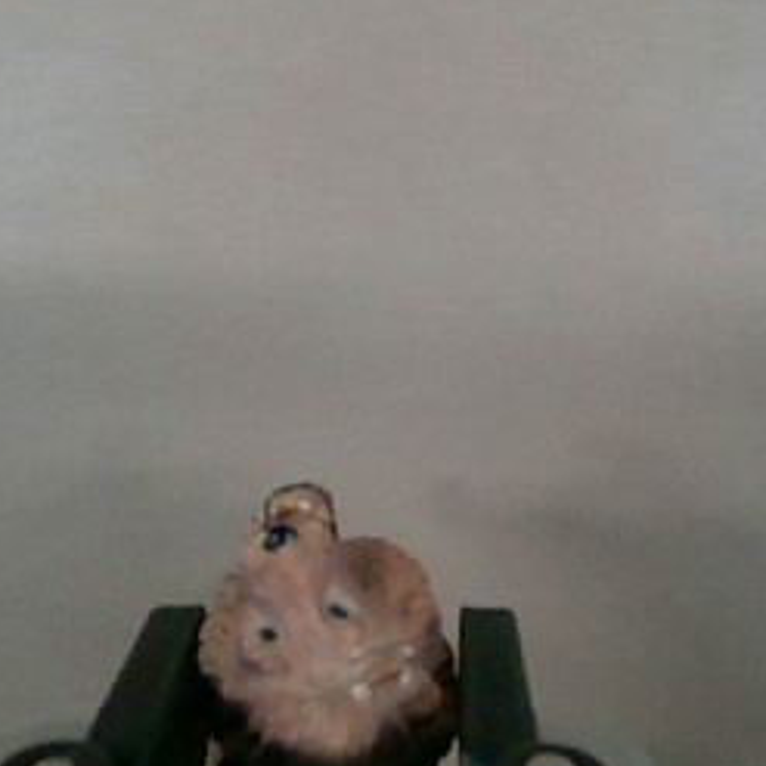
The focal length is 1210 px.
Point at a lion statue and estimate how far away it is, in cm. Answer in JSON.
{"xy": [324, 711], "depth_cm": 13.5}
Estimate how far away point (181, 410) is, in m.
0.264
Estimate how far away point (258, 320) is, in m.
0.262
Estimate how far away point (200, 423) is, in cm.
26.4
